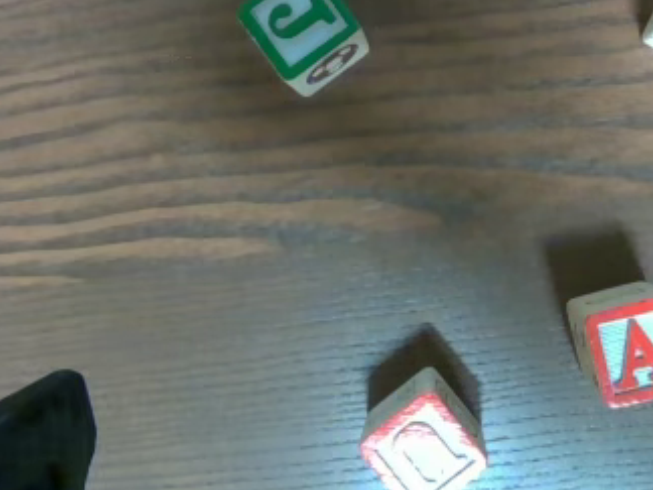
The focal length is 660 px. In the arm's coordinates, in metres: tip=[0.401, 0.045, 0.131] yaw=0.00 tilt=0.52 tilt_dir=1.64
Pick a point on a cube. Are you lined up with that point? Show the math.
Cube: at (633, 353)
Going straight down, the gripper lands at: (415, 299)
Offset right in the image: about 0.068 m
Offset up in the image: about -0.013 m
Image right, in the arm's axes = (cos(yaw), sin(yaw)) = (cos(0.00), sin(0.00)) = (1.000, 0.000)
Image up, in the arm's axes = (-sin(yaw), cos(yaw)) = (0.000, 1.000)
Move = offset right * image right + offset up * image up = 0.068 * (1.000, 0.000) + (-0.013) * (0.000, 1.000) = (0.068, -0.013) m
New position = tip + move = (0.401, 0.045) + (0.068, -0.013) = (0.469, 0.032) m
Length of the move = sqrt(0.068^2 + (-0.013)^2) = 0.069 m
Lined up (within 0.02 m)? 0.069 >= 0.02, so no
